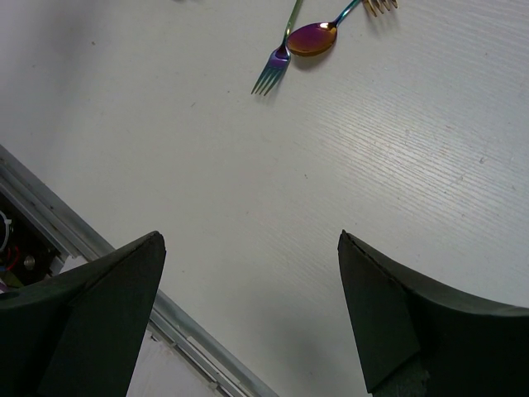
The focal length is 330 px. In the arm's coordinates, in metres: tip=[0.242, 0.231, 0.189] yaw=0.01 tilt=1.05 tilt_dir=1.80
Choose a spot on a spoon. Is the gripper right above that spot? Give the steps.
Spoon: pixel (314, 37)
Going straight down, the gripper lands at: (324, 241)
Error right in the image ≈ -0.001 m
Error up in the image ≈ 0.195 m
Image right, in the arm's axes = (cos(yaw), sin(yaw)) = (cos(0.01), sin(0.01)) = (1.000, 0.010)
Image up, in the arm's axes = (-sin(yaw), cos(yaw)) = (-0.010, 1.000)
Move = error right · image right + error up · image up = -0.001 · (1.000, 0.010) + 0.195 · (-0.010, 1.000) = (-0.003, 0.195) m
New position = tip + move = (0.242, 0.231) + (-0.003, 0.195) = (0.239, 0.426) m
Distance to move = √((-0.003)² + 0.195²) = 0.195 m
Lined up (within 0.02 m)? 0.195 ≥ 0.02, so no
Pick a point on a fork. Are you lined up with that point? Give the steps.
Fork: pixel (277, 62)
Going straight down, the gripper lands at: (324, 241)
Error right in the image ≈ -0.044 m
Error up in the image ≈ 0.186 m
Image right, in the arm's axes = (cos(yaw), sin(yaw)) = (cos(0.01), sin(0.01)) = (1.000, 0.010)
Image up, in the arm's axes = (-sin(yaw), cos(yaw)) = (-0.010, 1.000)
Move = error right · image right + error up · image up = -0.044 · (1.000, 0.010) + 0.186 · (-0.010, 1.000) = (-0.046, 0.186) m
New position = tip + move = (0.242, 0.231) + (-0.046, 0.186) = (0.196, 0.417) m
Distance to move = √((-0.046)² + 0.186²) = 0.192 m
Lined up (within 0.02 m)? 0.192 ≥ 0.02, so no
